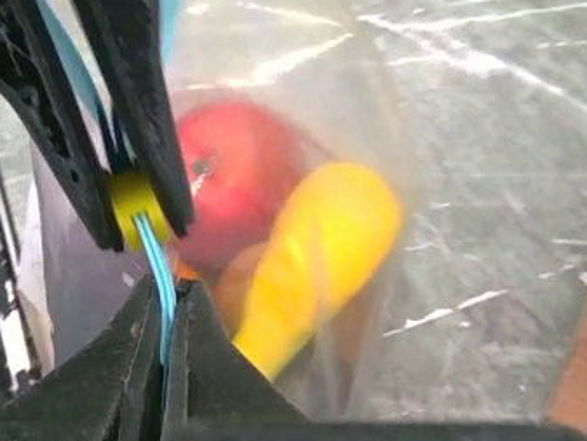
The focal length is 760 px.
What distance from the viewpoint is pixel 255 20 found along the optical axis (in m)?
0.419

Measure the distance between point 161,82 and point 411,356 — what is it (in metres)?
0.268

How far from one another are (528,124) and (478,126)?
0.081 feet

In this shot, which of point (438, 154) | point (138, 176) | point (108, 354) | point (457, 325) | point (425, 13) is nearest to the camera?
point (108, 354)

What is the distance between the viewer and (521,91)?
401 millimetres

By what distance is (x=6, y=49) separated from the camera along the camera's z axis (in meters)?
0.100

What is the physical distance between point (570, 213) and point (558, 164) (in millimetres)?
25

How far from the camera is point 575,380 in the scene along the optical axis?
0.344 metres

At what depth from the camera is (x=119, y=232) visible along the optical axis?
0.134 m

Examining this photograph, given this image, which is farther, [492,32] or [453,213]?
[492,32]

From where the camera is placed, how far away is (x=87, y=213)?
0.129m

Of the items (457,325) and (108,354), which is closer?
(108,354)

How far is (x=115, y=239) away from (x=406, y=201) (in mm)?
265

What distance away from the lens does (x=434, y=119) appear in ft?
1.305

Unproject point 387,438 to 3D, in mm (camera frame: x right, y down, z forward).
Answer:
(4, 9, 34)

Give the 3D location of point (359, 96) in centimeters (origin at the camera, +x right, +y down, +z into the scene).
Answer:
(3.3, -6.5, 40.2)

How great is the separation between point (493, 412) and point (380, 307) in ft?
0.219

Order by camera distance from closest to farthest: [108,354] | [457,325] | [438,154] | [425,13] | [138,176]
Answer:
[108,354] → [138,176] → [457,325] → [438,154] → [425,13]

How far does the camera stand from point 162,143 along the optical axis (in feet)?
0.404

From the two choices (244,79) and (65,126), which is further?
(244,79)

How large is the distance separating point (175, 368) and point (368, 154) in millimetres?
305

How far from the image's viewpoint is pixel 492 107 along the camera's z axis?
1.308 feet

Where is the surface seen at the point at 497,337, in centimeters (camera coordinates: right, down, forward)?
(9.2, 5.3, 36.2)
